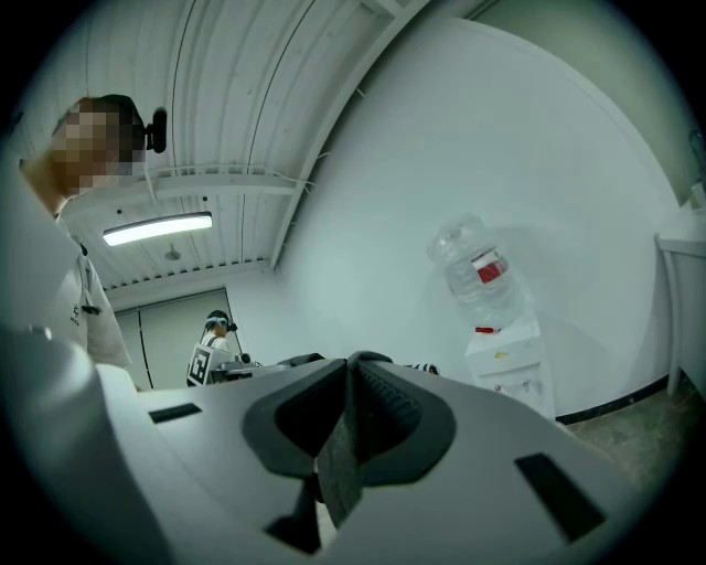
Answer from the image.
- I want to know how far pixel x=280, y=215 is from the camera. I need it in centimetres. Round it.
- About 233 cm from the camera.
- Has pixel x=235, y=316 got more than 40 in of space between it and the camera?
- yep
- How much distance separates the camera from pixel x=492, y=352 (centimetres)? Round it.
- Maybe 47 cm.
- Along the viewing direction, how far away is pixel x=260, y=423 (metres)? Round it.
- Roughly 0.04 m from the viewpoint.
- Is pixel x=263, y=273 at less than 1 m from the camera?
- nope
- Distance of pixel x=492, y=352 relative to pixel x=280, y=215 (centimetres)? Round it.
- About 274 cm apart.
